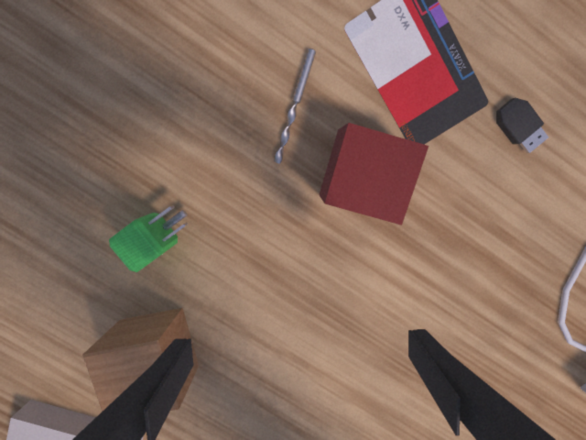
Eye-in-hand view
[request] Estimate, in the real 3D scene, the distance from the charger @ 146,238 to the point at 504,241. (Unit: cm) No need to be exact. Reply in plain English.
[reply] approx 23 cm
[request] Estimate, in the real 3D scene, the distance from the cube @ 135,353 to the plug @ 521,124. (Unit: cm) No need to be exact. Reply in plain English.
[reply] approx 26 cm
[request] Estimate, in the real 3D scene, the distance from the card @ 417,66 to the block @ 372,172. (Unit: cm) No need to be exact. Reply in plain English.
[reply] approx 8 cm
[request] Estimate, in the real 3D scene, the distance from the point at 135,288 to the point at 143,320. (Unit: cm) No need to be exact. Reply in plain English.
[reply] approx 2 cm
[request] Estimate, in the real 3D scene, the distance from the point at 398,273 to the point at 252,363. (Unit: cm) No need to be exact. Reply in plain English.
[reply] approx 12 cm
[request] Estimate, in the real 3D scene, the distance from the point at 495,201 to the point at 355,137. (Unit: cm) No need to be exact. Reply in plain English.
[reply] approx 11 cm
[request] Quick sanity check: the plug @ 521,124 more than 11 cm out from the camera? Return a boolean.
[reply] True
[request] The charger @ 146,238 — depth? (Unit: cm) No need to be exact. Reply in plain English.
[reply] The charger @ 146,238 sits about 19 cm away.
